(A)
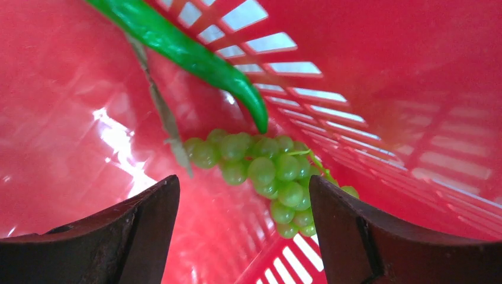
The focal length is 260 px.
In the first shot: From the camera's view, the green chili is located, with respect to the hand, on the left.
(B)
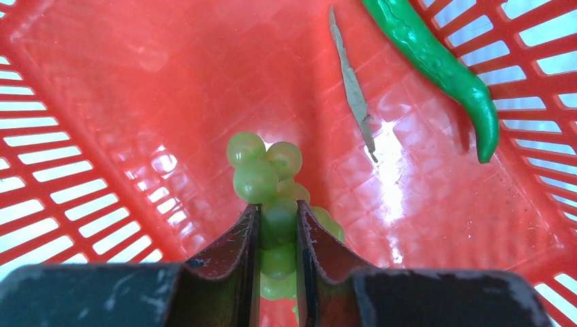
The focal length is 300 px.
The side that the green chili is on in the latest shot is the right.
